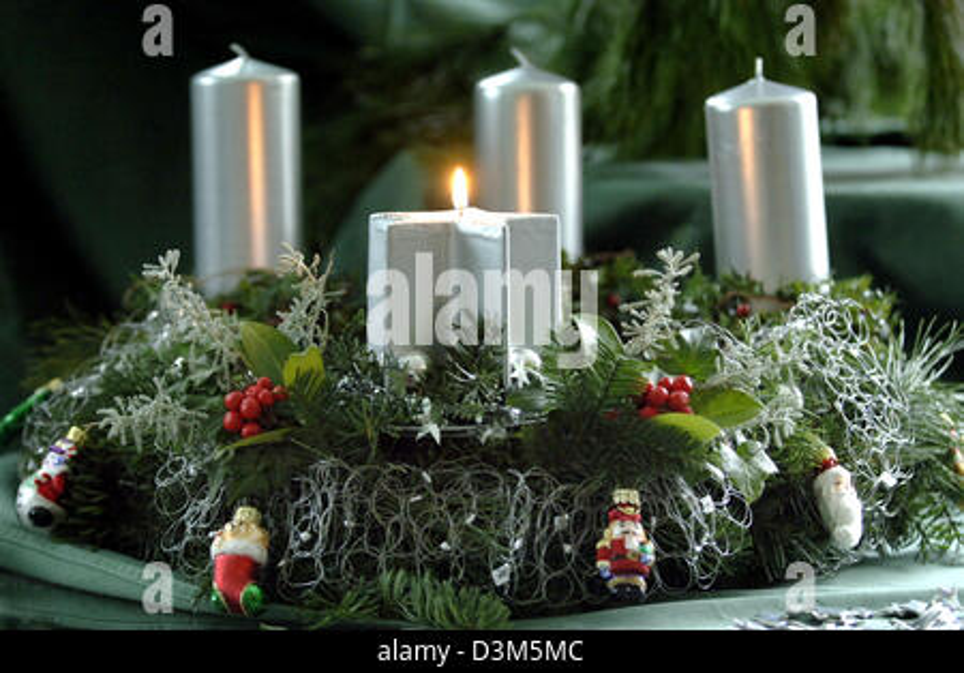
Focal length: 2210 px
The santa claus figurine at column 624, row 549 from the snowman figurine at column 48, row 485, distance?
1) 27cm
2) 14cm
=> 1
teleop here, will the santa claus figurine at column 624, row 549 fit between the pads at 0.98cm open?
1) Yes
2) No
=> 2
Tell me how long the santa claus figurine at column 624, row 549 is, end to end.
1) 4cm
2) 3cm
=> 1
longest dimension the red berry cluster at column 251, row 408
1) 3cm
2) 6cm
=> 1
depth of the snowman figurine at column 48, row 485
1) 398cm
2) 805cm
3) 196cm
4) 97cm
=> 4
